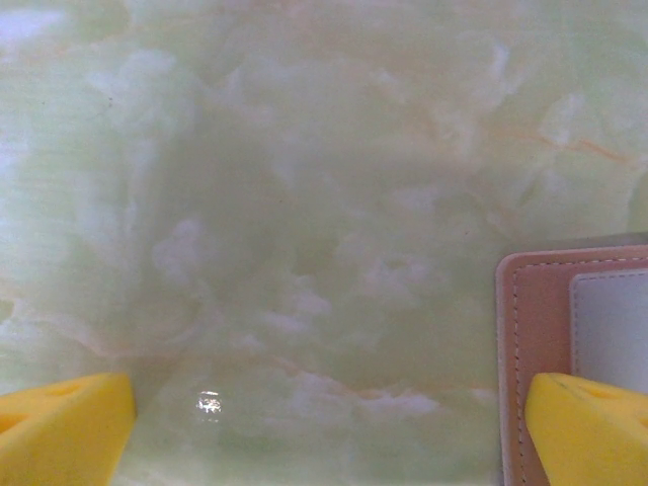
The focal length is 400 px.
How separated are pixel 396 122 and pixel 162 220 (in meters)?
0.06

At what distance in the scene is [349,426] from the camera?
9.5cm

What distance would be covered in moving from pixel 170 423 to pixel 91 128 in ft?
0.23

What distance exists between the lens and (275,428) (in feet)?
0.31

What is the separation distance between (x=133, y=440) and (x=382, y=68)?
10.5 cm

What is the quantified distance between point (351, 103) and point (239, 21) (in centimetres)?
3.1

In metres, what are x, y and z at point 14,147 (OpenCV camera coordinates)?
(-0.070, -0.022, 0.089)

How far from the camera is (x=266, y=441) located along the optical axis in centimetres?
9.5

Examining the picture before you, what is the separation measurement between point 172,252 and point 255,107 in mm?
38

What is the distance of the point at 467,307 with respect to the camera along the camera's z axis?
9.3cm

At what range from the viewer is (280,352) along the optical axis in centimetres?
9.4

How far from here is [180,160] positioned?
0.09m

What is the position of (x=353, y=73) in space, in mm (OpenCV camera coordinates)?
(7, -38, 89)

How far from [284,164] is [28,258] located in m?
0.06

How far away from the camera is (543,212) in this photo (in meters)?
0.09

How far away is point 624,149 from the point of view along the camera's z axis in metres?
0.09

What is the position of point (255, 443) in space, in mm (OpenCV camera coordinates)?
(-17, 49, 96)

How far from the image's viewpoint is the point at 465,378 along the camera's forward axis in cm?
9.5
